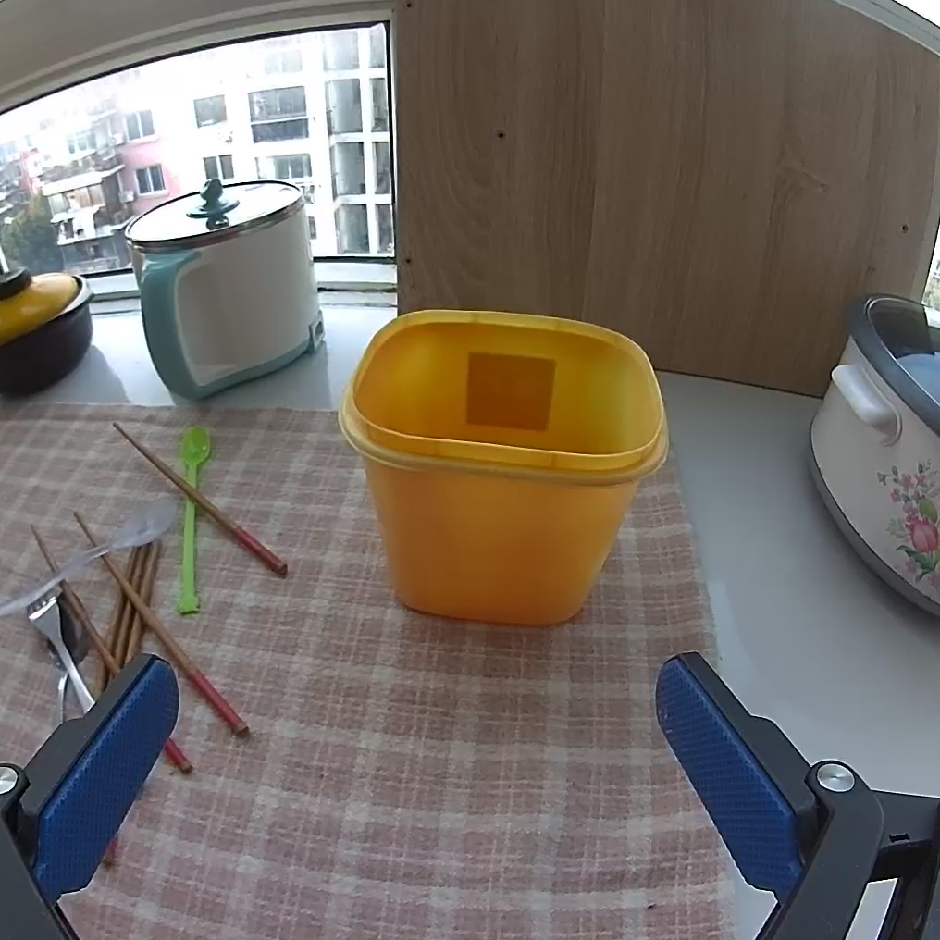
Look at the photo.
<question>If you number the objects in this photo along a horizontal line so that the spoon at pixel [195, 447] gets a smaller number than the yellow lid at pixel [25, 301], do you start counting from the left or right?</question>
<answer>Right</answer>
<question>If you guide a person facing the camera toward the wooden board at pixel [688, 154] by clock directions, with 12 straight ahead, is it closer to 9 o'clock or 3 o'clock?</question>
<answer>9 o'clock</answer>
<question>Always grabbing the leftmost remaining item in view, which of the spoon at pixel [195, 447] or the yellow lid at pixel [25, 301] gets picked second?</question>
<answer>The spoon</answer>
